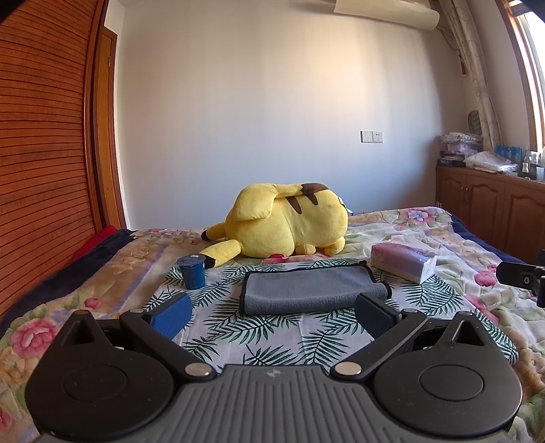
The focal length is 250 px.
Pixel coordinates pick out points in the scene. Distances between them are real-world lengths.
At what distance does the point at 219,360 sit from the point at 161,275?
1.307 ft

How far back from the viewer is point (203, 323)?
433 millimetres

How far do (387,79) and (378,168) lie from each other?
2.364ft

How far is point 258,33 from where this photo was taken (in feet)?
4.629

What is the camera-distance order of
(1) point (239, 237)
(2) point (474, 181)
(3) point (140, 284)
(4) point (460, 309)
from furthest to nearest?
(2) point (474, 181) > (1) point (239, 237) > (3) point (140, 284) > (4) point (460, 309)

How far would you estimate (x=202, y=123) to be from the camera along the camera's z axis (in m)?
1.615

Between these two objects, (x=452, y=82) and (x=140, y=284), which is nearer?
(x=140, y=284)

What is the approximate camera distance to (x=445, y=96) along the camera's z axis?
1520 millimetres

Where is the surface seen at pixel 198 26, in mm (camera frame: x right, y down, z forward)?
(-578, -1591, 1361)

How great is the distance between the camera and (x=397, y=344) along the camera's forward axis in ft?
0.228

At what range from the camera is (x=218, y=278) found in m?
0.602

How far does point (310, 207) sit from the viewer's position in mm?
767

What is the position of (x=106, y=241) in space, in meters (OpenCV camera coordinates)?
(-0.612, 0.017, 0.777)

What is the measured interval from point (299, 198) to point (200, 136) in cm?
120.3

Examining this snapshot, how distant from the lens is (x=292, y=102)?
1.588m

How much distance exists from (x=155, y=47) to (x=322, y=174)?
1.653 metres

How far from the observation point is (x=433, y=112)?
5.160 ft

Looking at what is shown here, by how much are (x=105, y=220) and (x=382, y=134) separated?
5.924ft

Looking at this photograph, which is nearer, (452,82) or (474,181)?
(474,181)

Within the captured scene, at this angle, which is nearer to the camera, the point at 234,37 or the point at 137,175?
the point at 234,37

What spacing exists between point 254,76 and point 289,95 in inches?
11.28

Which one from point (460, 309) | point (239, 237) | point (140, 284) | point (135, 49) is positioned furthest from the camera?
point (135, 49)

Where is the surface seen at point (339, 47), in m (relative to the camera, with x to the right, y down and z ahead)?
(0.472, -1.394, 1.449)
